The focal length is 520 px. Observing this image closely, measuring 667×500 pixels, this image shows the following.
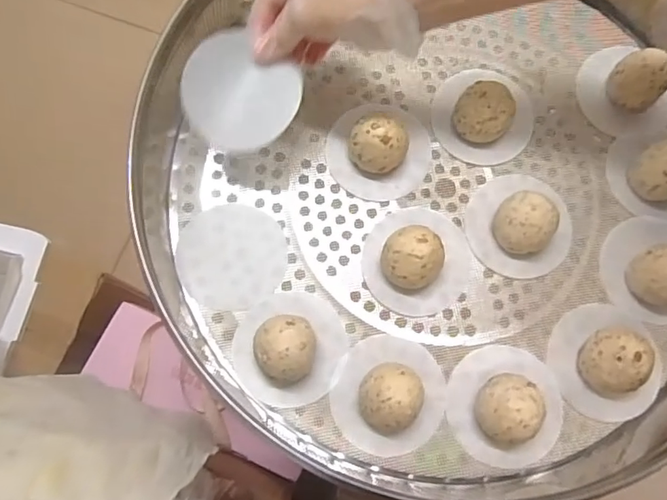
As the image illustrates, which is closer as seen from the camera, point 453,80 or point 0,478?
point 0,478

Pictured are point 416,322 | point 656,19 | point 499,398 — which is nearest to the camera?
point 499,398

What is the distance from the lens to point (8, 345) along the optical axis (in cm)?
76.2

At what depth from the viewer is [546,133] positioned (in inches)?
18.96

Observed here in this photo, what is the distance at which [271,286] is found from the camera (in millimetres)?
461

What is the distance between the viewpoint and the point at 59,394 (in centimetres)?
50.9

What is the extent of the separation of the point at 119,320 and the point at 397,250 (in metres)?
0.542

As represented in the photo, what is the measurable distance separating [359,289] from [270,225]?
0.100 metres

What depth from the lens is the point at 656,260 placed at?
1.370ft

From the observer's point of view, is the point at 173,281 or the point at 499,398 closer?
the point at 499,398

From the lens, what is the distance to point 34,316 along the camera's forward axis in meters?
0.781

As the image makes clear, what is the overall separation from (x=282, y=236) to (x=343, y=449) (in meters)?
0.189

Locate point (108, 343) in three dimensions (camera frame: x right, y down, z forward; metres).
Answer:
(-0.336, 0.139, 0.782)

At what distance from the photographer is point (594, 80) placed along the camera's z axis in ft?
1.621

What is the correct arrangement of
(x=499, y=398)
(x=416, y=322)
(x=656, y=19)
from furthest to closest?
(x=656, y=19)
(x=416, y=322)
(x=499, y=398)

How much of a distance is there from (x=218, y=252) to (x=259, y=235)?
40 millimetres

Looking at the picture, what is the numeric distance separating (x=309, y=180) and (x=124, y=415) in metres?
0.297

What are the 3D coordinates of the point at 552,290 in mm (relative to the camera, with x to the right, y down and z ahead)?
(196, 36, 454)

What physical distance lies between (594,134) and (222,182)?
35.3 centimetres

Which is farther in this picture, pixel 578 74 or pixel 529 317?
pixel 578 74

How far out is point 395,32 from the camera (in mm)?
358

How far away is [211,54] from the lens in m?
0.412

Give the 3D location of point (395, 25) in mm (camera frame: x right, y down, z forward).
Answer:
(42, -154, 353)
